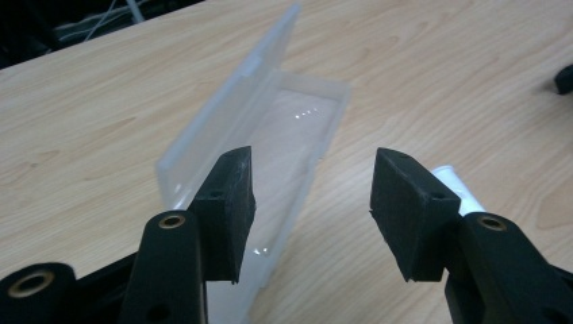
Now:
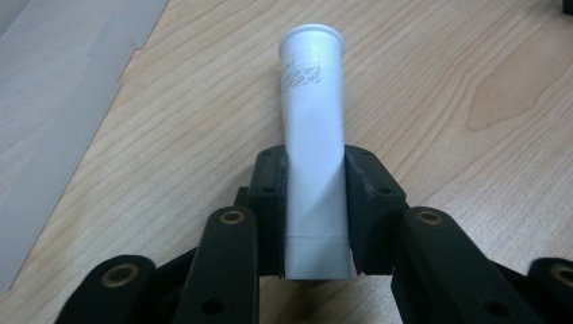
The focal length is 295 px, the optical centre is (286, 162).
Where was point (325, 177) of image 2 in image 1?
hidden
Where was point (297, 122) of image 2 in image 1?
hidden
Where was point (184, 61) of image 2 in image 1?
[349, 168]
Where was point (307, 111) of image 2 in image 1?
hidden
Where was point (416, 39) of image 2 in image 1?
[496, 166]
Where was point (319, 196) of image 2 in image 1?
hidden
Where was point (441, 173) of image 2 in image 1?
hidden
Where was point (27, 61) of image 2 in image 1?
[259, 160]
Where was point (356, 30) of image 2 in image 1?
[454, 157]
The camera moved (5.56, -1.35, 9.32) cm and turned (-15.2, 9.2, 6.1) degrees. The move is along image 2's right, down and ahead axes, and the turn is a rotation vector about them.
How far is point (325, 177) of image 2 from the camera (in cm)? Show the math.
Same point in image 1: hidden, so can't triangulate
Estimated depth ≈ 8.9 cm
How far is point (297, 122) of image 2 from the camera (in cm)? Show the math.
Same point in image 1: hidden, so can't triangulate
Estimated depth ≈ 9.3 cm
